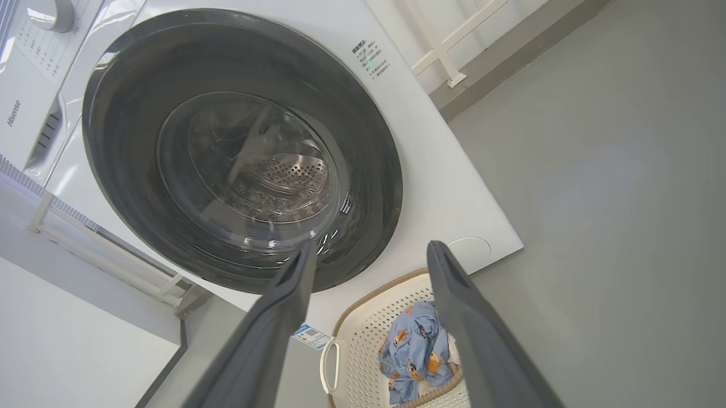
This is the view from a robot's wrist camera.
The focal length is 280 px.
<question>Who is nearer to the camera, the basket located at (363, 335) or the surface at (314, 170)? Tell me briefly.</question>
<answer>That's the surface at (314, 170).</answer>
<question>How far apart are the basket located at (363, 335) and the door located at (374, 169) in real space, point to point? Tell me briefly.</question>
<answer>Approximately 0.386 m.</answer>
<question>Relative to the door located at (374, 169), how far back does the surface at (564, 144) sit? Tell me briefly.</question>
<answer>My estimate is 0.269 m.</answer>
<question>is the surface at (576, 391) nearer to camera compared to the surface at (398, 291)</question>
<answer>Yes</answer>
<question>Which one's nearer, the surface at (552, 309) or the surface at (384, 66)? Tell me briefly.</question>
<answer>Should be the surface at (384, 66).</answer>
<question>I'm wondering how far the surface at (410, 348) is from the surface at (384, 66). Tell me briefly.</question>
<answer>0.434 m or so.</answer>
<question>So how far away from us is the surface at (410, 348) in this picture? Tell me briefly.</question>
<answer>About 0.468 m from the camera.</answer>
